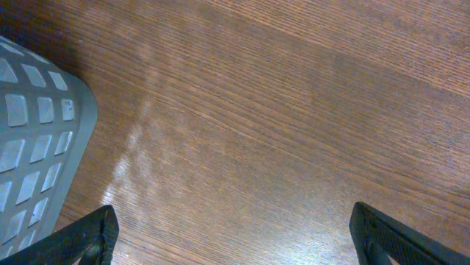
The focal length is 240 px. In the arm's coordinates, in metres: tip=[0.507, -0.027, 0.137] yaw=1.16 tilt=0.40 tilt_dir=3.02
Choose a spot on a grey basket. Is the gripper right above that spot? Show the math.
Grey basket: at (48, 103)
Going straight down, the gripper lands at: (251, 156)
Error right in the picture ≈ -0.150 m
Error up in the picture ≈ 0.048 m
Picture right, in the arm's axes = (cos(yaw), sin(yaw)) = (cos(1.16), sin(1.16)) = (0.399, 0.917)
Picture up, in the arm's axes = (-sin(yaw), cos(yaw)) = (-0.917, 0.399)
Move = error right × picture right + error up × picture up = -0.150 × (0.399, 0.917) + 0.048 × (-0.917, 0.399) = (-0.104, -0.118) m
Goal = tip + move = (0.507, -0.027) + (-0.104, -0.118) = (0.403, -0.145) m
Length of the move = √((-0.104)² + (-0.118)²) = 0.157 m
Lined up (within 0.02 m)? 0.157 ≥ 0.02, so no
